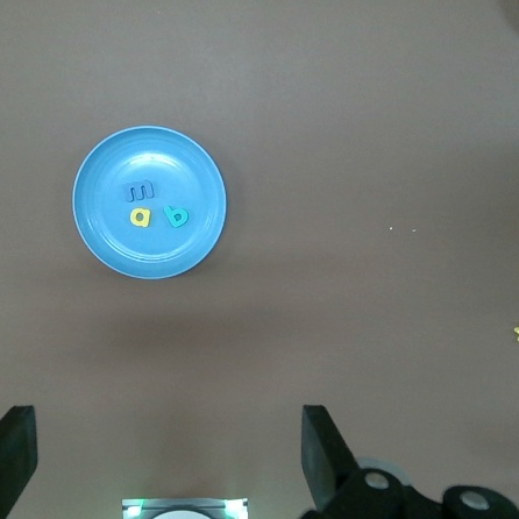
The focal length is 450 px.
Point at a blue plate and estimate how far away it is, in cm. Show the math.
Position in the image: (150, 196)
Edge pixels: (95, 148), (204, 257)
Apparent size = sqrt((204 - 95)^2 + (257 - 148)^2) = 154 px
Physical size: about 19.9 cm
Distance = focal length * physical size / apparent size = 450 * 19.9 / 154 = 58.1 cm
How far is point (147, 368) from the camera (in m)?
0.649
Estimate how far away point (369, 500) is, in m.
0.097
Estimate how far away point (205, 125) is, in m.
0.586
